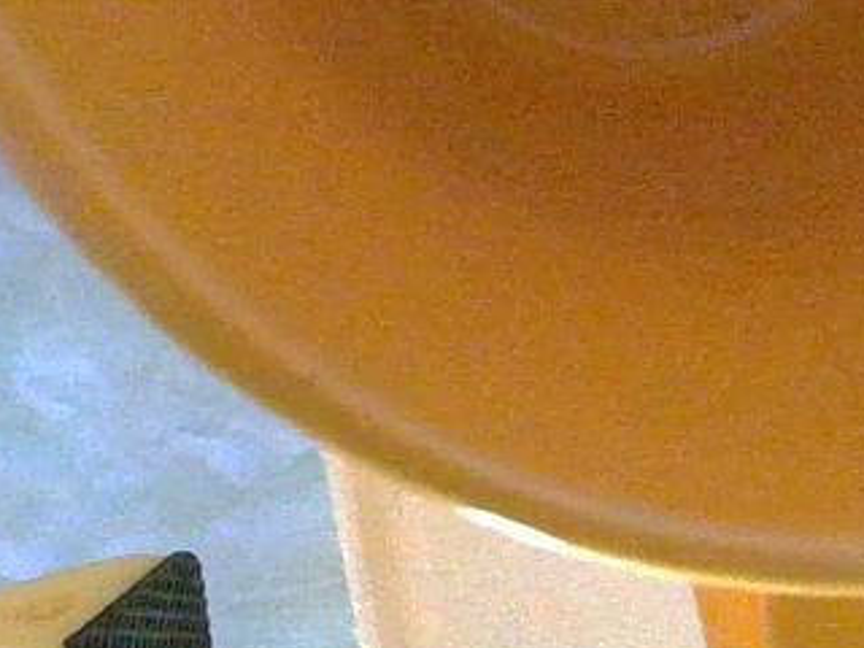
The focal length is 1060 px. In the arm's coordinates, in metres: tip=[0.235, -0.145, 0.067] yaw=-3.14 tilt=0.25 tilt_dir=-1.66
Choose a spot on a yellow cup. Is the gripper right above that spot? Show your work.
Yellow cup: pixel (741, 63)
Spot straight below the gripper: (541, 329)
Offset right in the image ≈ 0.023 m
Offset up in the image ≈ 0.039 m
Image right, in the arm's axes = (cos(yaw), sin(yaw)) = (cos(-3.14), sin(-3.14)) = (-1.000, -0.002)
Image up, in the arm's axes = (-sin(yaw), cos(yaw)) = (0.002, -1.000)
Move = offset right × image right + offset up × image up = 0.023 × (-1.000, -0.002) + 0.039 × (0.002, -1.000) = (-0.023, -0.039) m
Target = tip + move = (0.235, -0.145) + (-0.023, -0.039) = (0.212, -0.184) m
Length of the move = √((-0.023)² + (-0.039)²) = 0.045 m
Lined up (within 0.02 m)? 0.045 ≥ 0.02, so no
